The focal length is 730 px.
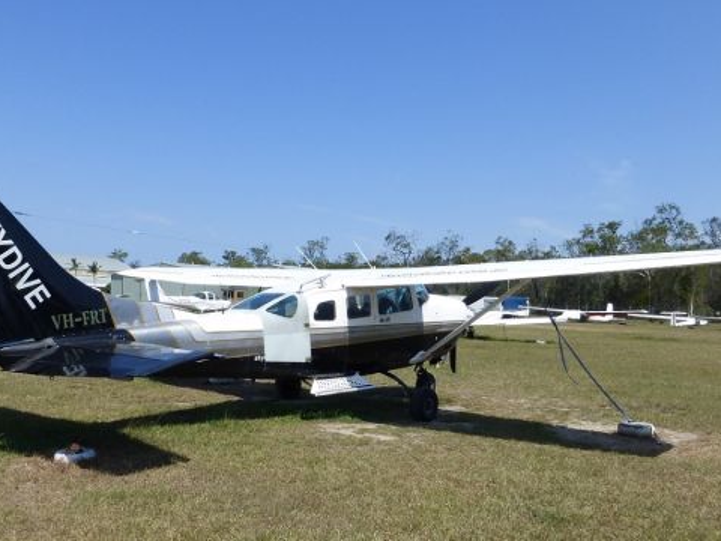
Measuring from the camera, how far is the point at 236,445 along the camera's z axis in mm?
8514

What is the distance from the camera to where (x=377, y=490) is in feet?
22.3

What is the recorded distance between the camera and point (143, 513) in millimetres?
5897

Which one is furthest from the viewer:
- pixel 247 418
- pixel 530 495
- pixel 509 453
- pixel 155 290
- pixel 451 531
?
pixel 155 290

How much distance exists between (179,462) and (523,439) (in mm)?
4379

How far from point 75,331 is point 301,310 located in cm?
327

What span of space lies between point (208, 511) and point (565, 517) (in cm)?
297

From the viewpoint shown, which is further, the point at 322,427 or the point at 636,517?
the point at 322,427

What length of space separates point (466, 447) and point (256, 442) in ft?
8.29

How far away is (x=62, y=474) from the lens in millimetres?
6950

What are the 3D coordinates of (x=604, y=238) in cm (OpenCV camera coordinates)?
(2593, -342, 7839)

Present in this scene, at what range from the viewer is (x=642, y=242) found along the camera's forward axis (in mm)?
76555

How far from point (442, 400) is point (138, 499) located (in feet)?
24.4

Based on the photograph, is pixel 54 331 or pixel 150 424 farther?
pixel 150 424

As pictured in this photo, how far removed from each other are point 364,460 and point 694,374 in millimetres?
12802

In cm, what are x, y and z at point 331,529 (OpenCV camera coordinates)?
(-23, 201, 569)

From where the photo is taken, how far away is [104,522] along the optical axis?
5655 millimetres

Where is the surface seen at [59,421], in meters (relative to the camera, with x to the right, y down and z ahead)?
(-3.95, 1.98, 9.58)

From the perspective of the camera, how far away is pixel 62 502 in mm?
6110

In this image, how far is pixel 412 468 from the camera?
7.74m

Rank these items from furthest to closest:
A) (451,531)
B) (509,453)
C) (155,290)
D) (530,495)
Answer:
1. (155,290)
2. (509,453)
3. (530,495)
4. (451,531)

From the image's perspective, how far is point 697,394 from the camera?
46.7 feet

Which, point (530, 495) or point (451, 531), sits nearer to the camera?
point (451, 531)
